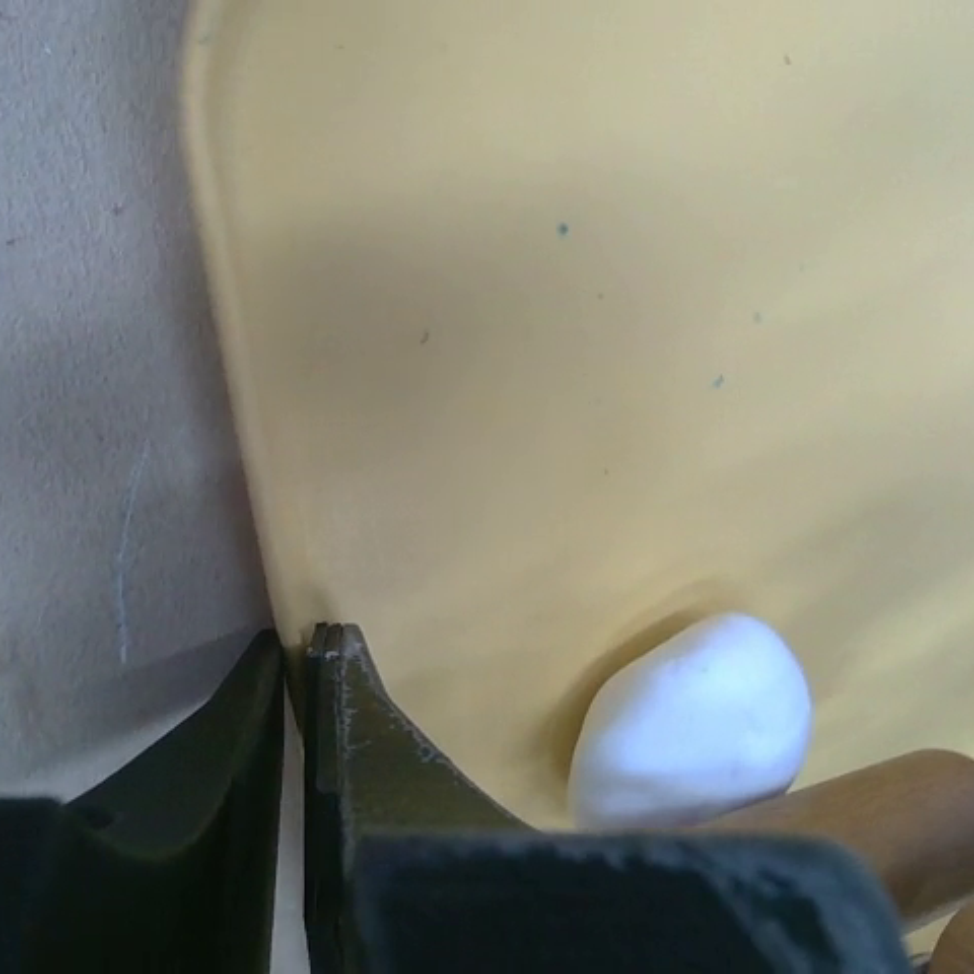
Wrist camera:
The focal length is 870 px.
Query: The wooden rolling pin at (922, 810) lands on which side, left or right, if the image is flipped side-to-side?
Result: left
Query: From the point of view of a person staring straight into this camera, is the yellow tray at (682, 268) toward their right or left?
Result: left
